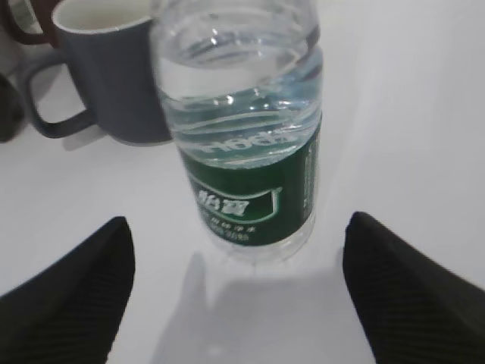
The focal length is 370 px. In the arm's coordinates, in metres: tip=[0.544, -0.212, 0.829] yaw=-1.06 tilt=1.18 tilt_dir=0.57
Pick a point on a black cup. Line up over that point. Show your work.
Black cup: pixel (104, 61)
Going straight down, the gripper lands at: (252, 290)
Offset right in the picture: about -0.066 m
Offset up in the picture: about 0.106 m
Picture right, in the arm's axes = (cos(yaw), sin(yaw)) = (cos(-1.06), sin(-1.06)) = (0.489, -0.872)
Picture up, in the arm's axes = (-sin(yaw), cos(yaw)) = (0.872, 0.489)
Move = offset right * picture right + offset up * picture up = -0.066 * (0.489, -0.872) + 0.106 * (0.872, 0.489) = (0.060, 0.109) m
Goal = tip + move = (0.544, -0.212) + (0.060, 0.109) = (0.604, -0.103) m
Length of the move = sqrt(0.060^2 + 0.109^2) = 0.124 m
Already lined up (within 0.02 m)? 0.124 >= 0.02, so no
